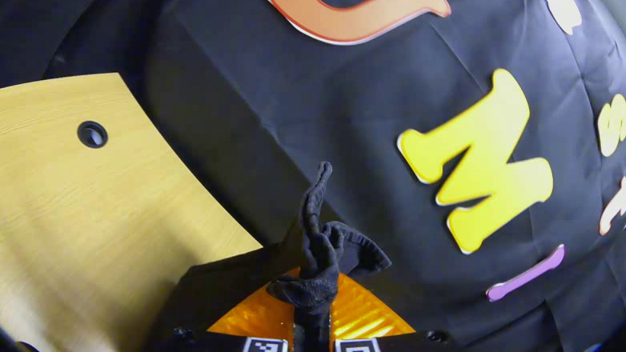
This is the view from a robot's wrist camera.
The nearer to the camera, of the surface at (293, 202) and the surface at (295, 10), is the surface at (295, 10).
